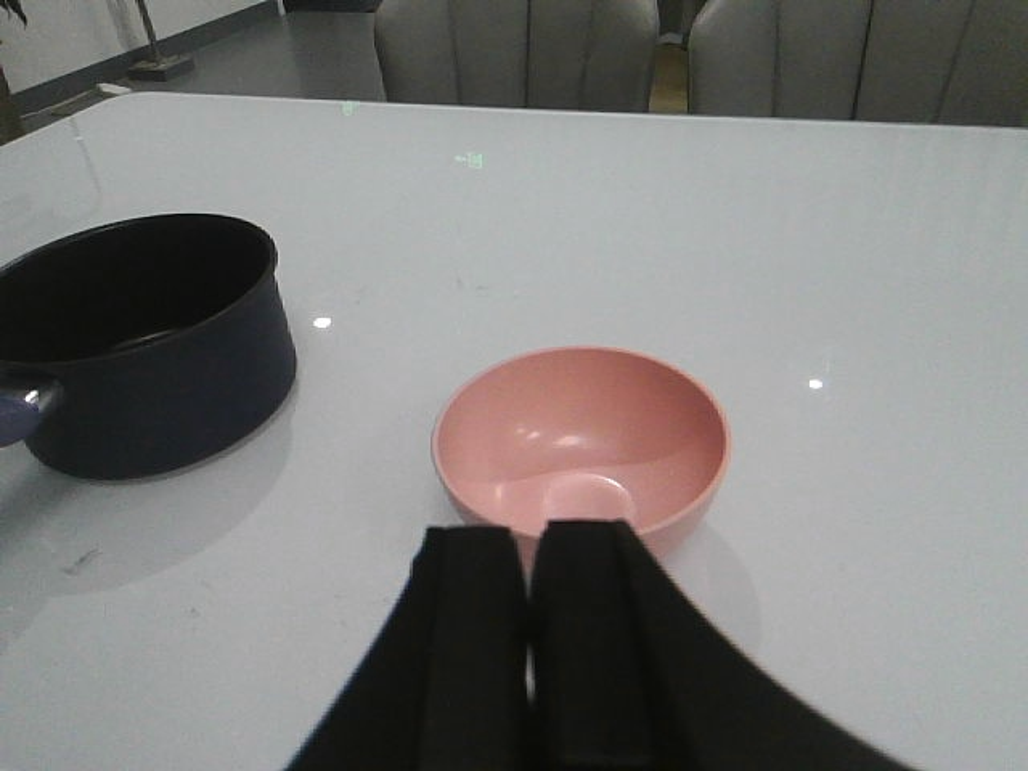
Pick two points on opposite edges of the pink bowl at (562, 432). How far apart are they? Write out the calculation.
Actual size: about 12.8 cm
Opposite edges: (434, 460), (728, 446)
Apparent size = sqrt((728 - 434)^2 + (460 - 446)^2) = 294 px
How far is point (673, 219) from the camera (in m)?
0.659
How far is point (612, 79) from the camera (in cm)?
123.1
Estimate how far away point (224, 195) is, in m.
0.764
